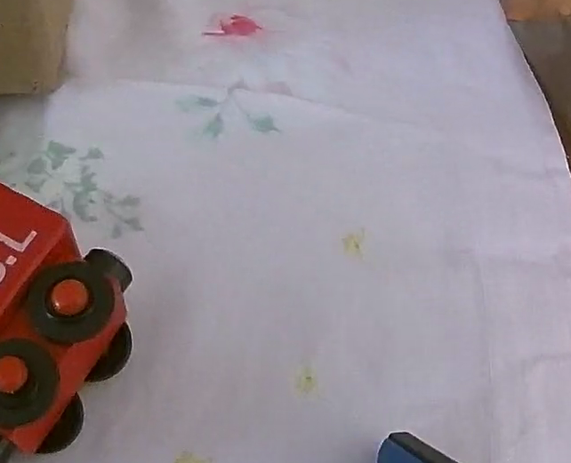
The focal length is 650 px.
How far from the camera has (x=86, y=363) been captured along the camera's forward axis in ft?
0.44

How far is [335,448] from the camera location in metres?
0.15

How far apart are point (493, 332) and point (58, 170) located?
128mm

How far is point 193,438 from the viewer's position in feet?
0.49

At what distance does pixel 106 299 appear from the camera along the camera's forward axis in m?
0.13

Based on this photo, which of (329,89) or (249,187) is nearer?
(249,187)

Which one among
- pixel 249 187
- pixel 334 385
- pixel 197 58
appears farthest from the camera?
pixel 197 58

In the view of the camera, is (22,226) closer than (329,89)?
Yes

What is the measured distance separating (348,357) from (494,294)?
0.05 meters

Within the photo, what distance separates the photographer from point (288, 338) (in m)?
0.17

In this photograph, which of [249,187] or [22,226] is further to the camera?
[249,187]

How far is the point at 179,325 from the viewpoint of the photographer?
161 mm

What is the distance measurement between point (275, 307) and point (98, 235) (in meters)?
0.05

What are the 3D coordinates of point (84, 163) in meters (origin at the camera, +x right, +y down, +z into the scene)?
(-0.056, -0.020, 0.178)

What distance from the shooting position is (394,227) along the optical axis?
0.19m

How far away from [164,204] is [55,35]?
5.8 centimetres

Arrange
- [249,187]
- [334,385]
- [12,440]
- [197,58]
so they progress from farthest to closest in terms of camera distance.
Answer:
1. [197,58]
2. [249,187]
3. [334,385]
4. [12,440]

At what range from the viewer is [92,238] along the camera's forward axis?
0.549 feet

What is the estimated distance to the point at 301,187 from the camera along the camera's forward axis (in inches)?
7.36

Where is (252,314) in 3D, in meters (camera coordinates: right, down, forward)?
(-0.008, 0.021, 0.166)

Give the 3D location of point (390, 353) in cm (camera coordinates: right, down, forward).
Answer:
(2.7, 3.1, 16.7)

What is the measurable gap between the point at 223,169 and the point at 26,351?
0.273 ft

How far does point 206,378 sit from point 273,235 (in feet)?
0.14
